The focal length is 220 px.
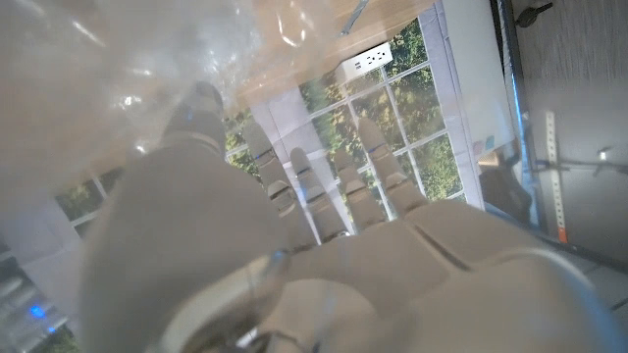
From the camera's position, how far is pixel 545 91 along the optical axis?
128.7 cm

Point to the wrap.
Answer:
[117, 68]

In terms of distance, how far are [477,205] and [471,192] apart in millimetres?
47

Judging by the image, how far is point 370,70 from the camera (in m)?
0.58

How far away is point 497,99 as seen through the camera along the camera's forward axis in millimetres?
1474

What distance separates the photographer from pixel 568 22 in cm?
108.5

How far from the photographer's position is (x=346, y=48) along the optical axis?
1.548ft

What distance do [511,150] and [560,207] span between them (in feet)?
1.47

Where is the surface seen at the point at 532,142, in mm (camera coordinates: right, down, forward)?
(1490, -243, 1458)

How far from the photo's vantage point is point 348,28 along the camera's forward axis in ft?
1.18

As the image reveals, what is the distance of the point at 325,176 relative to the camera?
67.6 cm

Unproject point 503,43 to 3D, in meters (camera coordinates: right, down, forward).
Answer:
(1.227, -0.804, 1.376)

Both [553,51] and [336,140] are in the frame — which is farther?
[553,51]

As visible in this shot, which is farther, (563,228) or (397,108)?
(563,228)

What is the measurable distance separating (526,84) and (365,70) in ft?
4.79

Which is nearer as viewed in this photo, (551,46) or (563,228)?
(551,46)

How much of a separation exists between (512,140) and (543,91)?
1.095 ft

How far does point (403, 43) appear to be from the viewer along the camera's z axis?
25.12 inches
